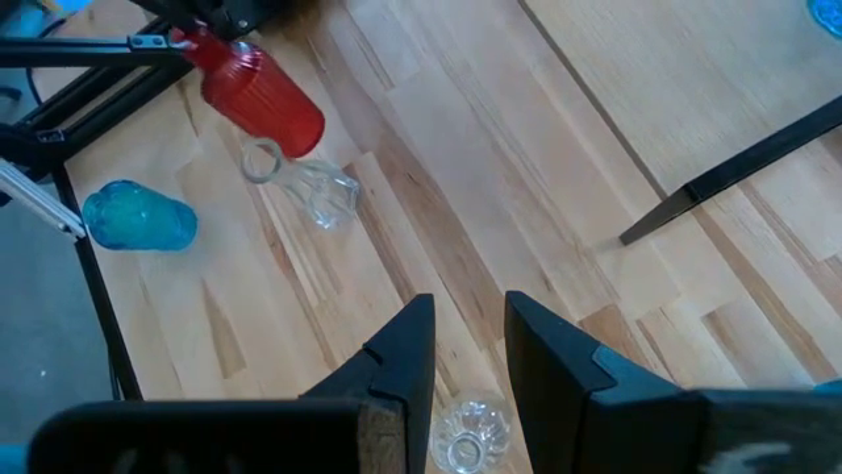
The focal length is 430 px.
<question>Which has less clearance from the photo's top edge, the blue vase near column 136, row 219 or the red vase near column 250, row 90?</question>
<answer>the red vase</answer>
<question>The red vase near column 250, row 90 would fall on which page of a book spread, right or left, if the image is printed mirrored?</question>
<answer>right</answer>
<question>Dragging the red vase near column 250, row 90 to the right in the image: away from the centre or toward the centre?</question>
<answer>toward the centre</answer>
